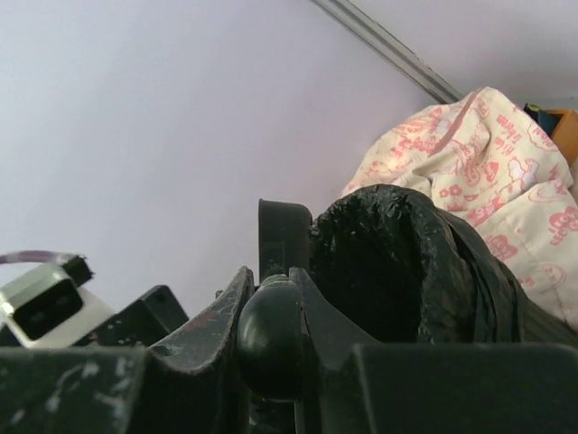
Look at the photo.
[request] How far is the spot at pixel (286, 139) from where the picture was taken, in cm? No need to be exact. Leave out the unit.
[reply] 75
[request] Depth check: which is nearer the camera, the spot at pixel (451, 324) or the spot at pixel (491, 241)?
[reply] spot at pixel (451, 324)
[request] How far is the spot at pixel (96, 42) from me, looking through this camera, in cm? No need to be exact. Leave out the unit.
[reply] 63
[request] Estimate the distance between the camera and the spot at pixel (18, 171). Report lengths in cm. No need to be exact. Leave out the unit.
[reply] 65
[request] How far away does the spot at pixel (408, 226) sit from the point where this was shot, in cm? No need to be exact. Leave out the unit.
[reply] 28
